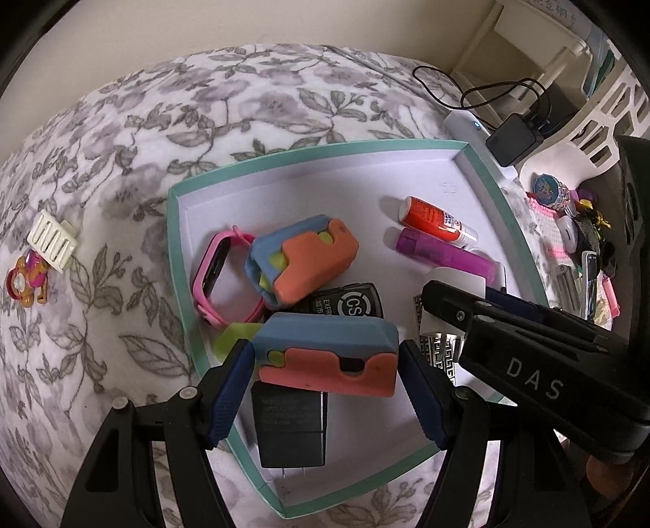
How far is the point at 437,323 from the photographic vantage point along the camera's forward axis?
144mm

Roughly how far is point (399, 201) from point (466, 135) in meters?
0.166

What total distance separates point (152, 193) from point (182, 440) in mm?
197

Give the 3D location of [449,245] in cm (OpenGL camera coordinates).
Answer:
(9.5, 2.5, -17.2)

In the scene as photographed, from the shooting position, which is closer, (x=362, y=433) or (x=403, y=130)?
(x=362, y=433)

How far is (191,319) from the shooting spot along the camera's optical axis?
0.131 meters

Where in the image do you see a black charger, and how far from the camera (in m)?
(291, 427), 0.116 m

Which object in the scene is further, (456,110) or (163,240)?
(456,110)

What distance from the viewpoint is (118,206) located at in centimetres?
15.8

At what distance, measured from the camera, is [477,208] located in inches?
8.79

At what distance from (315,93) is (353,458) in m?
0.353

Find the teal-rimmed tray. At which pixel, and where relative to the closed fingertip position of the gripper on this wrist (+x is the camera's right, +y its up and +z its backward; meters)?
(179, 252), offset (-0.092, 0.052, -0.010)

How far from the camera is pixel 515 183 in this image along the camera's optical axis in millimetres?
264

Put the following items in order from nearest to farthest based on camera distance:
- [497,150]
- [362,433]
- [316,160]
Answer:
[362,433] < [316,160] < [497,150]

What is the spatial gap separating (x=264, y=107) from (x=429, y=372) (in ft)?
0.881

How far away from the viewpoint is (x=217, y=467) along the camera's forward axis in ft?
0.410

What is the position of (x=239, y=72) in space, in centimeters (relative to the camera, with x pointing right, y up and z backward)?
(-11.0, 26.8, -22.6)

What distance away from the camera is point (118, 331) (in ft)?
0.447

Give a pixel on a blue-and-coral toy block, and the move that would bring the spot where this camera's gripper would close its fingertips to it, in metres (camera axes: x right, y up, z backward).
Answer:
(329,358), offset (0.003, 0.000, 0.025)

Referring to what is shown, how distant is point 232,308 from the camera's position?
0.156 metres

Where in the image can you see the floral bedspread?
[122, 142]
